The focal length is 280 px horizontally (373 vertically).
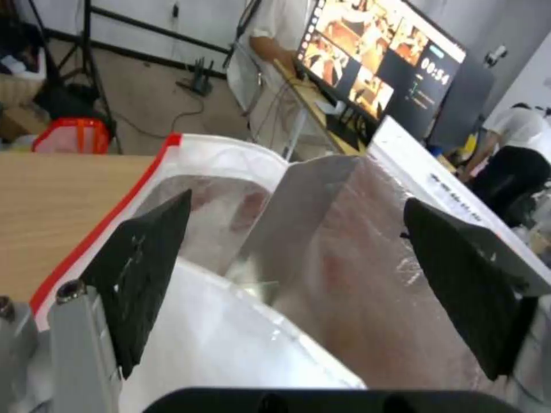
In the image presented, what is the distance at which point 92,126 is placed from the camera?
131.2cm

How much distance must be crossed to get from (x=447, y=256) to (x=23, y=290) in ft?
1.543

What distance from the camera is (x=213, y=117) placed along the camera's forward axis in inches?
100.14

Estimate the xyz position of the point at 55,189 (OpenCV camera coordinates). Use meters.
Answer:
(-0.370, -0.024, 0.465)

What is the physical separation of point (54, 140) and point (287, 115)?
3.526 ft

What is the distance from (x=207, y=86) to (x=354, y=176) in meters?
2.759

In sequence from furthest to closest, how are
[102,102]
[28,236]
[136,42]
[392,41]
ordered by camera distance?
[136,42], [102,102], [392,41], [28,236]

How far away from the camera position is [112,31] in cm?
232.7

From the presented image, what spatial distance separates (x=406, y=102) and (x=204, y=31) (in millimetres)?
2257

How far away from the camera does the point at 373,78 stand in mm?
1169

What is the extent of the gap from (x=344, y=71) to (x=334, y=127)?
0.181 meters

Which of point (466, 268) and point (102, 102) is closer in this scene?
point (466, 268)

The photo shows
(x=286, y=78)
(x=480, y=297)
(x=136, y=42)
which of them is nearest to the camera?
(x=480, y=297)

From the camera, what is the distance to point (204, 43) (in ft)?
9.093

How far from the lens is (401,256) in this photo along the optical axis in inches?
10.79

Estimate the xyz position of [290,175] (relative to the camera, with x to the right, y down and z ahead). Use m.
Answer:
(0.014, -0.022, 0.248)

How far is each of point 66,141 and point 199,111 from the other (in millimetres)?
1345

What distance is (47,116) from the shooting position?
4.777ft

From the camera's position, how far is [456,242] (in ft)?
0.319

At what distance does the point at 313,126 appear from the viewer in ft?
4.397

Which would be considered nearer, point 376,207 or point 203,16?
point 376,207

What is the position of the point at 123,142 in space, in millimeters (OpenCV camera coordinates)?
(-1006, -326, 1845)

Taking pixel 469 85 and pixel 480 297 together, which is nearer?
pixel 480 297
